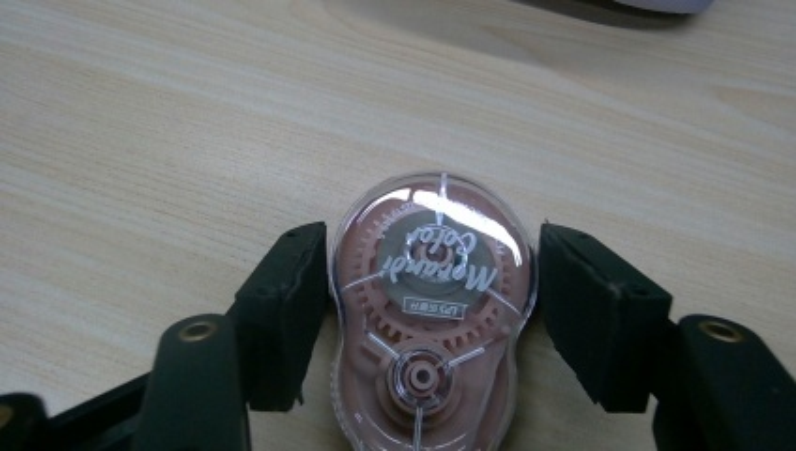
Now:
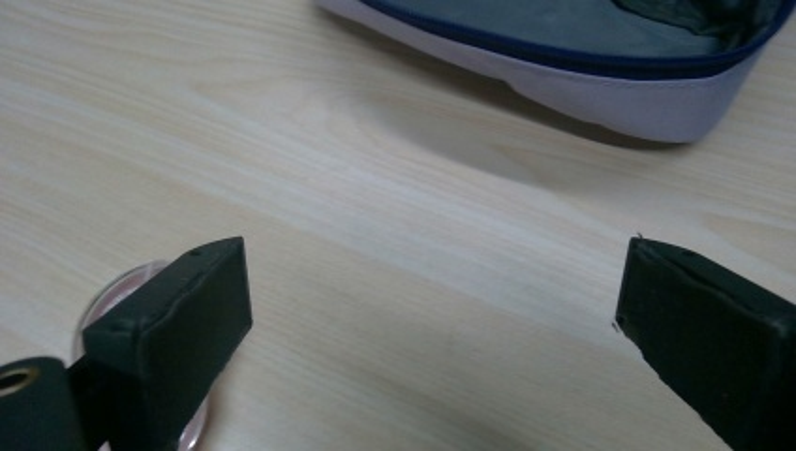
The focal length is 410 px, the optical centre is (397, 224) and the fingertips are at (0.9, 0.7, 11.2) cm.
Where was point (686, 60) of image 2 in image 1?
out of view
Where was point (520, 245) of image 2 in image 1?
[525, 121]
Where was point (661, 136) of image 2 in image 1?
[665, 3]
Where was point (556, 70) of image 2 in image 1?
out of view
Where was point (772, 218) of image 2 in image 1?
[780, 88]
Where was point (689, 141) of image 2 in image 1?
[691, 15]
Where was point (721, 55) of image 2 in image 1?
out of view
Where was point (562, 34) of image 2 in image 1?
out of view
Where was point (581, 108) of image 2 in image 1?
out of view
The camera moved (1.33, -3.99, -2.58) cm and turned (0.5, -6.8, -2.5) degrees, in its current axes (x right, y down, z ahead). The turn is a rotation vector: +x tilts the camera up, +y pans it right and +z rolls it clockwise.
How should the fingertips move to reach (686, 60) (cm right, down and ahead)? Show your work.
Same point in image 1: out of view, so can't triangulate
Estimated depth ≈ 13.5 cm
Right of the camera ≈ 9.7 cm
Down from the camera ≈ -5.5 cm
From the fingertips = (right, down, depth) - fingertips = (9.7, -5.5, 13.5) - (0.9, 0.7, 11.2) = (8.8, -6.2, 2.3) cm
Between the fingers? no
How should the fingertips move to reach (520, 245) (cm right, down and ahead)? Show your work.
Same point in image 1: (525, 121)
Lens distortion: small
Without the rotation = (525, 121) rotated by (-0.5, 6.8, 2.5) degrees = (585, 127)
Parallax in y = 127 - 245 = -118 px
Pixels from centre = 127 - 224 = -97 px
Depth = (focal length × move down - pixels from centre × move ahead) / parallax = (410 × (-3.99) - (-97) × (-2.58)) / (-118) = (-1635.9 - 250.26) / (-118) = -1886.16 / (-118) = 16.0 cm
Right of the camera = (x - centre x) × depth / focal length = (520 - 397) × 16.0 / 410 = 4.8 cm
Down from the camera = (y - centre y) × depth / focal length = (245 - 224) × 16.0 / 410 = 0.8 cm
From the fingertips = (right, down, depth) - fingertips = (4.8, 0.8, 16.0) - (0.9, 0.7, 11.2) = (3.9, 0.1, 4.8) cm
Between the fingers? no
